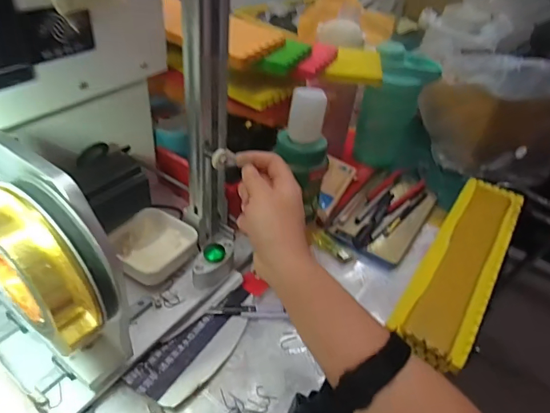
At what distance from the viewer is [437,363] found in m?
0.41

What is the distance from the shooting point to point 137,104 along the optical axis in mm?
472

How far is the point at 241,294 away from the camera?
457 millimetres

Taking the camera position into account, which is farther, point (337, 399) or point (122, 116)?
point (122, 116)

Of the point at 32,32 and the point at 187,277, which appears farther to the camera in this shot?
the point at 187,277

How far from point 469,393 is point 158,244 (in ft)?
3.65

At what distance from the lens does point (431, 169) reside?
678 mm

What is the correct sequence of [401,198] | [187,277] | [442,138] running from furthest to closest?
[442,138] > [401,198] > [187,277]

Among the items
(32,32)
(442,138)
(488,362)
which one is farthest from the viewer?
(488,362)

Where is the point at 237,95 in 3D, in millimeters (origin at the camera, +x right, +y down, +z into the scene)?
(-41, -121, 452)

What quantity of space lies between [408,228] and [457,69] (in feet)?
0.88

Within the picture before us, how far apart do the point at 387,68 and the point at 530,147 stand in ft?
0.89

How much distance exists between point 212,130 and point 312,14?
1.747ft

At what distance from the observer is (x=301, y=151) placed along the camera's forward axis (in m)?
0.43

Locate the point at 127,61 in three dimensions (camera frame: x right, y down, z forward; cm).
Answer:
(-14.1, -13.8, 39.3)

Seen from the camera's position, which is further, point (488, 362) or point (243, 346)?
point (488, 362)

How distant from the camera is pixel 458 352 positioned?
40.6 centimetres

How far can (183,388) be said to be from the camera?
1.206 feet

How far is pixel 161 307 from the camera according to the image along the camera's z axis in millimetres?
414

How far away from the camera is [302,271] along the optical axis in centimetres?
36.1

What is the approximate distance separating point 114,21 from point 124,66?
0.133 ft

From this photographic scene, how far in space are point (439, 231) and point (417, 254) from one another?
0.05 m

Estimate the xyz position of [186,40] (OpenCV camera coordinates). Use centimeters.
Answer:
(-7.5, -13.9, 34.7)
